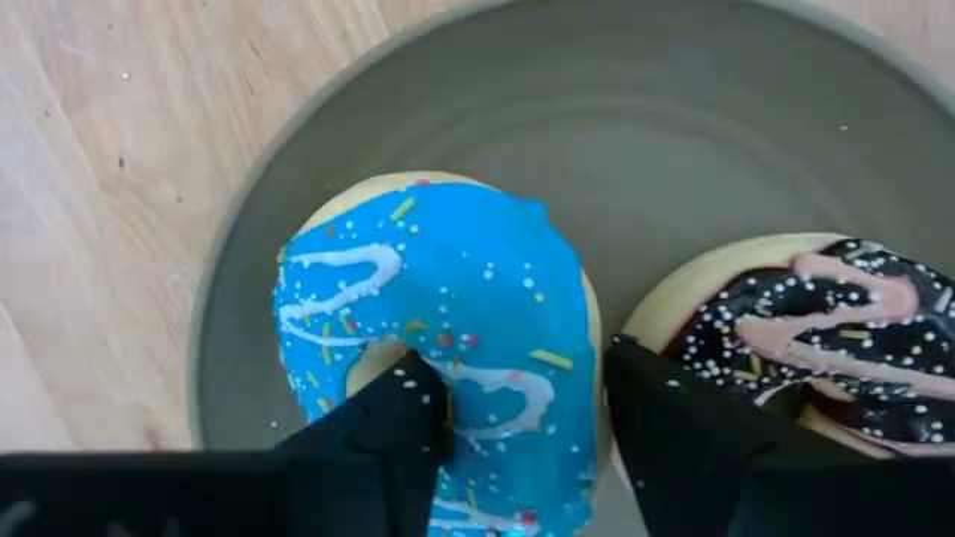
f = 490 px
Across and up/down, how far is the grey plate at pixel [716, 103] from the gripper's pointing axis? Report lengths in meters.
right by 0.050 meters, up by 0.053 meters
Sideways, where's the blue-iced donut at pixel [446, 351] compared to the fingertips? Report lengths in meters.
left by 0.016 meters
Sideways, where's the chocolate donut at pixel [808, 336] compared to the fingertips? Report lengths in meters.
right by 0.053 meters
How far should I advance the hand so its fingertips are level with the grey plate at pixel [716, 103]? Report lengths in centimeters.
3.4 centimeters
